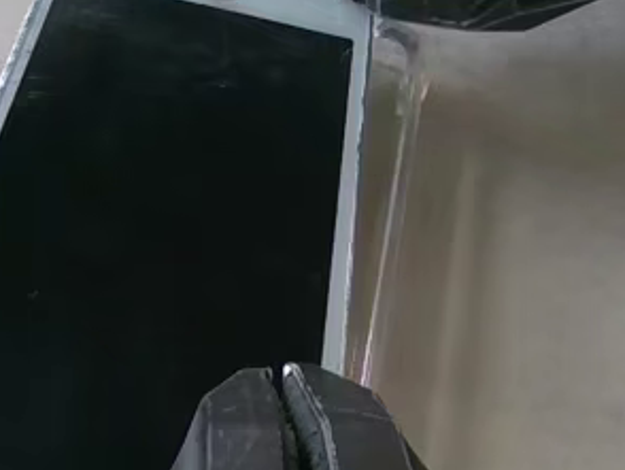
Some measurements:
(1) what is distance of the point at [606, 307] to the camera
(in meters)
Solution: 0.143m
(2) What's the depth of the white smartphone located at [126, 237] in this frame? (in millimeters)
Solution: 117mm
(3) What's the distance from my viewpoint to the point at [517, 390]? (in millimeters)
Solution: 130mm
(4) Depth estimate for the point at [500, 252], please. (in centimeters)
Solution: 14.6cm
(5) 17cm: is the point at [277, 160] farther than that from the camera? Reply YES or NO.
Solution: NO
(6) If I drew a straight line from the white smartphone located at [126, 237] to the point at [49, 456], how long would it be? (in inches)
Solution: 1.4in
